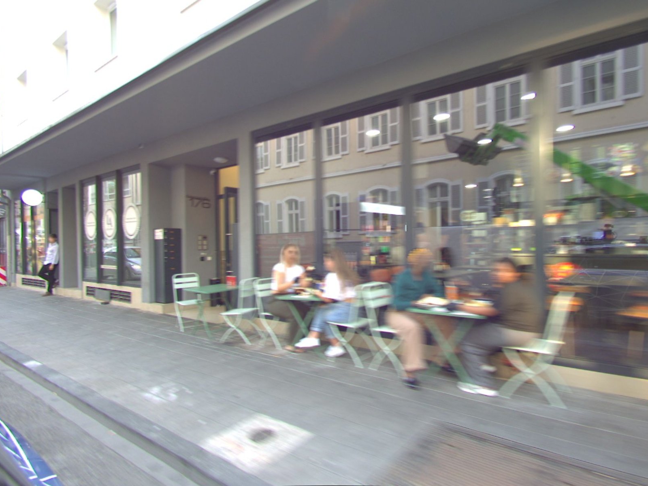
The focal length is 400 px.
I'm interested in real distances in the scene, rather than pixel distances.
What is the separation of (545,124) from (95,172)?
406 inches

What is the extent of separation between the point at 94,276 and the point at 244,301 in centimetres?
700

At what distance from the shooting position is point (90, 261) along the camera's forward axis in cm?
1130

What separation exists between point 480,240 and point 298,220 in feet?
12.5

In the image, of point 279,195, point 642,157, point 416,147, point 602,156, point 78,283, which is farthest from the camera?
point 602,156

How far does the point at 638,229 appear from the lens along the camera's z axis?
27.7 ft

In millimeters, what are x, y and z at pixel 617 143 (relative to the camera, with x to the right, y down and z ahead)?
(9440, -3115, 12746)

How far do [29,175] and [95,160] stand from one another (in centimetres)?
355

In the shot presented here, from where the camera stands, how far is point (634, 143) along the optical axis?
746cm

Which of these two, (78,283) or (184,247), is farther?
(78,283)

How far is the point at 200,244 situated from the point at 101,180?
3598 millimetres

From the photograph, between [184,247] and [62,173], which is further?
[62,173]

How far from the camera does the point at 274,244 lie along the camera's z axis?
6.83 m

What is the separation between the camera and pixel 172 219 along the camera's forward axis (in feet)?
29.6

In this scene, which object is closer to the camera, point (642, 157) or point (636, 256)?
point (636, 256)

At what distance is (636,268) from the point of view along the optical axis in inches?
253

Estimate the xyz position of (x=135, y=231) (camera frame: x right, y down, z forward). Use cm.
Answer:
(-420, -24, 911)

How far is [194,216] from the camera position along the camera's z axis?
29.1ft

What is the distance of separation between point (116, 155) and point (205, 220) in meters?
2.69

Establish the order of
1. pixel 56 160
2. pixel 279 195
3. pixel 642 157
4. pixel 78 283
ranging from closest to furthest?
pixel 279 195 → pixel 642 157 → pixel 56 160 → pixel 78 283

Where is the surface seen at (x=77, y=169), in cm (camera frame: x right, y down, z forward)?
(-662, -192, 1107)

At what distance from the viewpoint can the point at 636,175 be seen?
7.62 meters

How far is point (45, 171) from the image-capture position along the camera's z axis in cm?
1180
